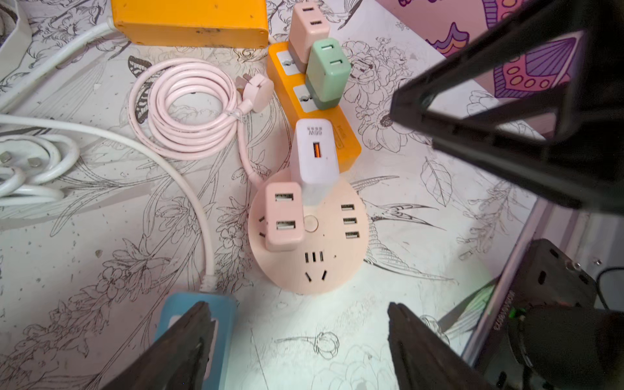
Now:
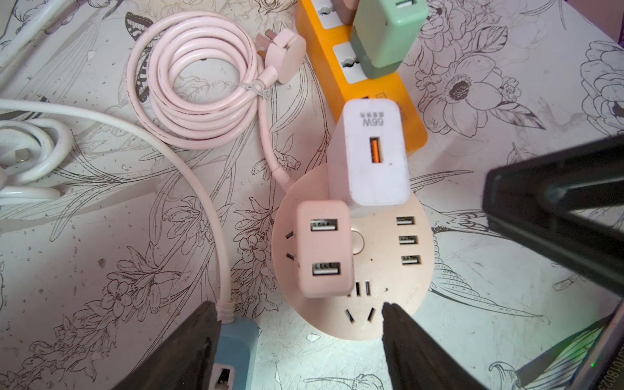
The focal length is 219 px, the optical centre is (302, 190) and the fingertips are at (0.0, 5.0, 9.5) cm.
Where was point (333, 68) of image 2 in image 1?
[293, 101]
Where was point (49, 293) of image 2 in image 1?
[46, 282]
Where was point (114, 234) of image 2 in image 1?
[111, 229]
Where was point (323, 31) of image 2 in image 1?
[286, 76]
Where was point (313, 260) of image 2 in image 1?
[277, 219]
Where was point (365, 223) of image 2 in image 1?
[318, 209]
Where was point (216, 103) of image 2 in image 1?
[203, 125]
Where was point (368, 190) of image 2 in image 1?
[312, 174]
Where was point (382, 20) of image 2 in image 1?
[322, 72]
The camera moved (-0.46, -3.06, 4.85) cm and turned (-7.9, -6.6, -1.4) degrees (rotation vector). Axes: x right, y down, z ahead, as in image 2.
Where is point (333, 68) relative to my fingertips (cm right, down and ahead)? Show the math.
Same point in image 1: (293, 101)
Lens distortion: small
Without the rotation = (293, 101) rotated by (7.9, 6.6, 1.4) degrees = (321, 63)
Disparity in x = 321 - 333 = -12 px
Pixels from centre = 321 - 302 = 19 px
Depth = (focal length * move right - pixels from centre * move ahead) / disparity = (219 * (-0.46) - 19 * 4.85) / (-12) = (-100.74 - 92.15) / (-12) = -192.89 / (-12) = 16.1 cm
Right of the camera: about 2.3 cm
Down from the camera: about -8.4 cm
From the fingertips = (right, down, depth) - fingertips = (2.3, -8.4, 16.1) - (0.0, 5.0, 9.5) = (2.3, -13.4, 6.6) cm
Would closing now pinch that exact spot? no
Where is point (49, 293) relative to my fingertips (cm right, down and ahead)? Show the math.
Same point in image 1: (46, 282)
Lens distortion: small
Without the rotation = (46, 282) rotated by (7.9, 6.6, 1.4) degrees = (106, 235)
Disparity in y = 235 - 293 = -58 px
Pixels from centre = 235 - 190 = 45 px
Depth = (focal length * move down - pixels from centre * move ahead) / disparity = (219 * (-3.06) - 45 * 4.85) / (-58) = (-670.14 - 218.25) / (-58) = -888.39 / (-58) = 15.3 cm
Right of the camera: about -17.7 cm
Down from the camera: about 6.8 cm
From the fingertips = (right, down, depth) - fingertips = (-17.7, 6.8, 15.3) - (0.0, 5.0, 9.5) = (-17.7, 1.8, 5.8) cm
Would closing now pinch that exact spot? no
